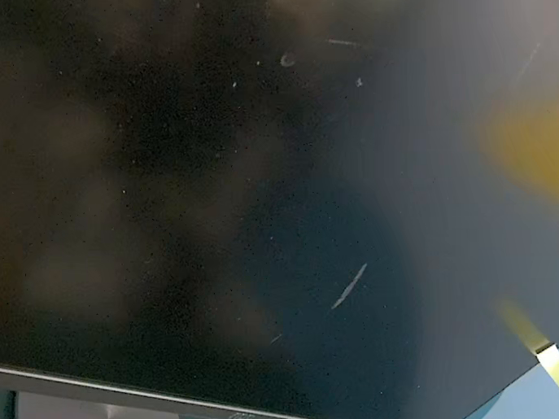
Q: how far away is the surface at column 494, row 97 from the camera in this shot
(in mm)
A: 296 mm.
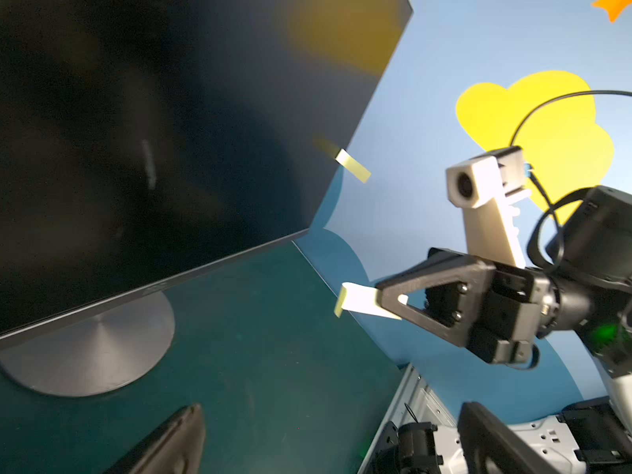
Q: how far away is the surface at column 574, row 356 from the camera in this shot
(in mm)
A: 540 mm.
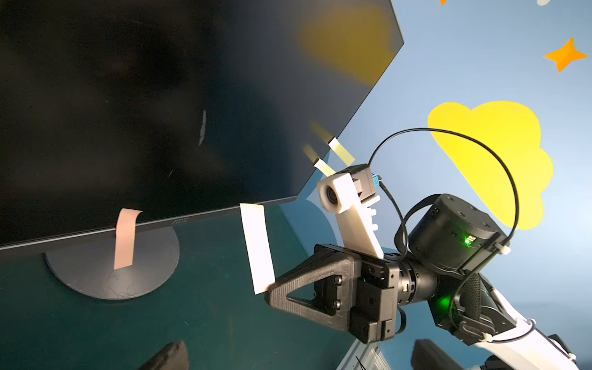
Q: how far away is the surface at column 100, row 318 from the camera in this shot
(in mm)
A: 342 mm.
